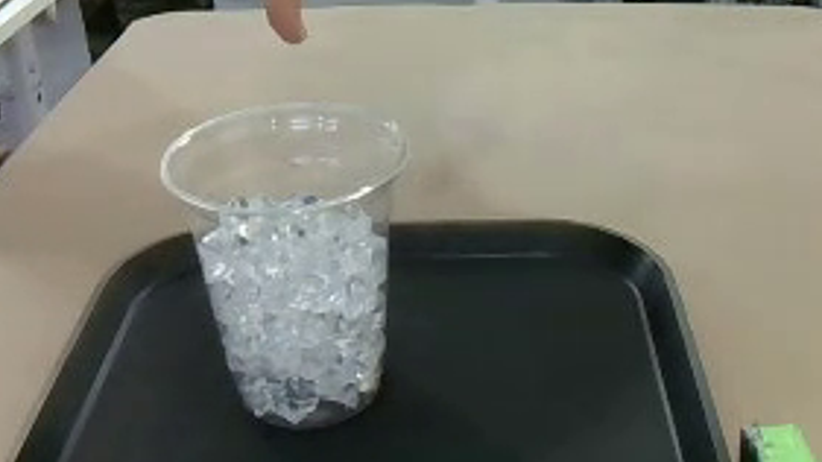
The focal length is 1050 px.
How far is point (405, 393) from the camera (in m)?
0.426
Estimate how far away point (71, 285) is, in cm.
50.4
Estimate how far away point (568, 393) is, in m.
0.423
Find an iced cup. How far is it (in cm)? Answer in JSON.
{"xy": [296, 229], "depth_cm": 36.6}
